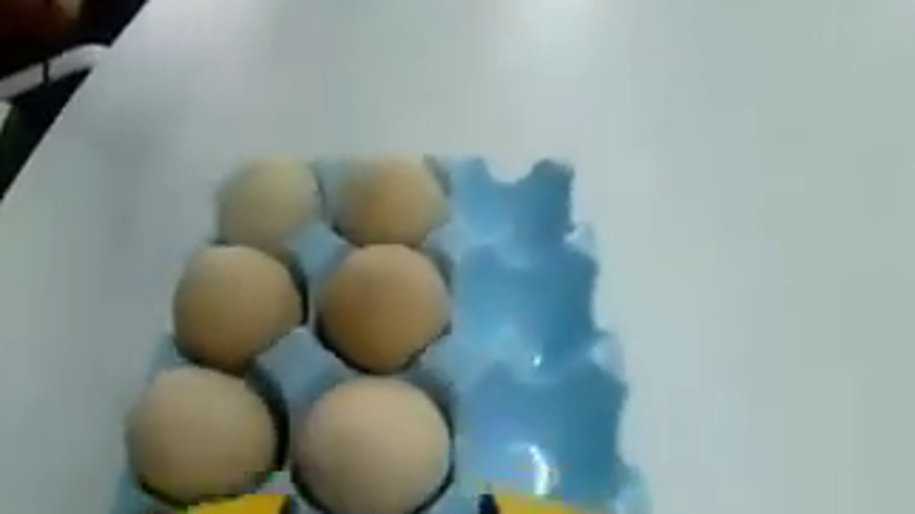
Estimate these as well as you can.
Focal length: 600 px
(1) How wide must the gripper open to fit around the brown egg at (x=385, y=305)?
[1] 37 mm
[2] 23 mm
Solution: 1
